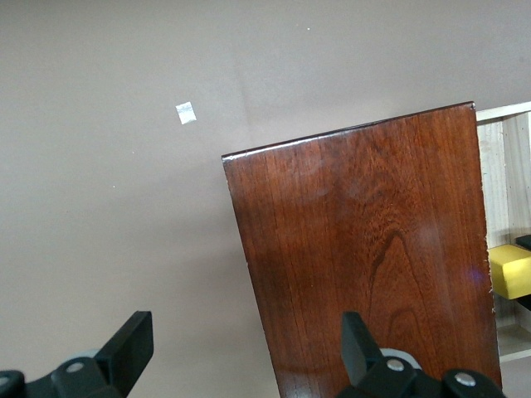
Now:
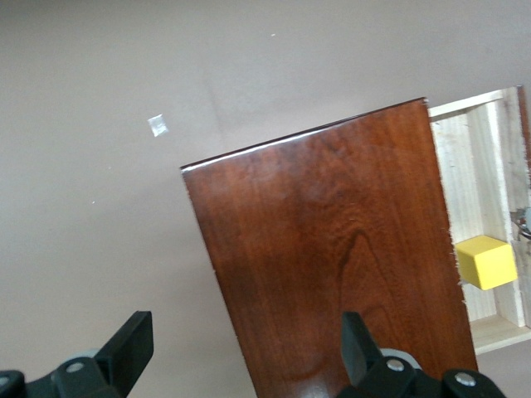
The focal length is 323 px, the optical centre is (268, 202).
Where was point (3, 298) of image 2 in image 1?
[16, 278]
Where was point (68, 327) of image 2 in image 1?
[79, 312]
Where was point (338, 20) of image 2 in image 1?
[375, 18]
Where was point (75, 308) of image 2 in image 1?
[87, 292]
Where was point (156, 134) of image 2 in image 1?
[183, 122]
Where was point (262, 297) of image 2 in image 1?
[293, 292]
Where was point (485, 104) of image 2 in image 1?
[526, 113]
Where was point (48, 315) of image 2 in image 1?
[60, 298]
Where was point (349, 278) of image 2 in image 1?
[382, 278]
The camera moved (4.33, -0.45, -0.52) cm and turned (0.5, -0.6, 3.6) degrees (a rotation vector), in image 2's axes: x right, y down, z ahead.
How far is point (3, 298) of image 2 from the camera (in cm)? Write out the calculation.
In image 1: (16, 278)
Lens distortion: small
Corrected for the turn = (16, 278) rotated by (-0.5, 0.6, -3.6) degrees = (26, 296)
Shift in x = 26 − 3 = 23 px
Pixels from centre = 26 − 268 = -242 px
Depth = (focal length × move right − pixels from centre × move ahead) ÷ shift = (323 × 4.33 − (-242) × (-0.52)) ÷ 23 = (1398.59 − 125.84) ÷ 23 = 1272.75 ÷ 23 = 55.3 cm
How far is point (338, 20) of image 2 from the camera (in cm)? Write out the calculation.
In image 1: (375, 18)
Lens distortion: small
Corrected for the turn = (375, 18) rotated by (-0.5, 0.6, -3.6) degrees = (367, 15)
Shift in x = 367 − 338 = 29 px
Pixels from centre = 367 − 268 = 99 px
Depth = (focal length × move right − pixels from centre × move ahead) ÷ shift = (323 × 4.33 − 99 × (-0.52)) ÷ 29 = (1398.59 − (-51.48)) ÷ 29 = 1450.07 ÷ 29 = 50.0 cm
